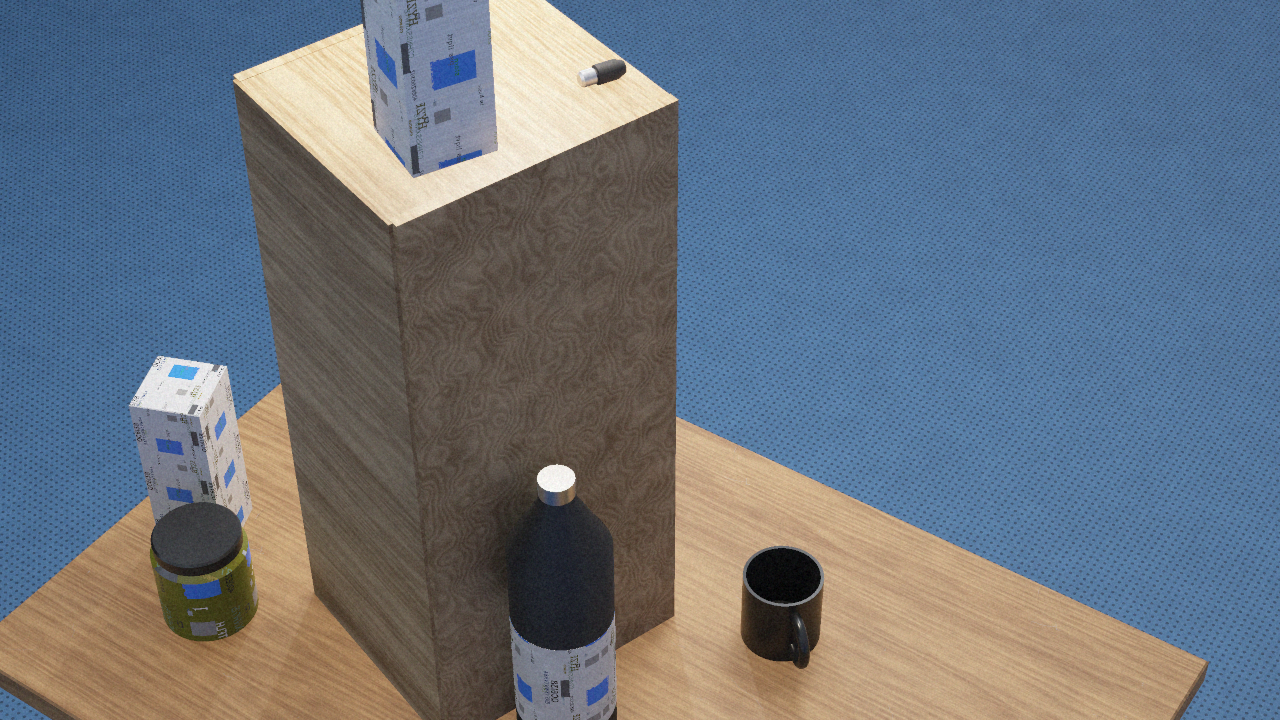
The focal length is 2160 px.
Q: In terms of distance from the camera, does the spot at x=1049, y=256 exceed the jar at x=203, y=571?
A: Yes.
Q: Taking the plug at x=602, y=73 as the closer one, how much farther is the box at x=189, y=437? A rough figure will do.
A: ~0.3 m.
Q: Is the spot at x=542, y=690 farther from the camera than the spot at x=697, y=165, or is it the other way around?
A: The spot at x=697, y=165.
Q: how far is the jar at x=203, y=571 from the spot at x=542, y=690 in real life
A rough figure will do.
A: ~0.3 m.
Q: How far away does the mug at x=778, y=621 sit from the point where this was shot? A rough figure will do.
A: ~1.9 m.
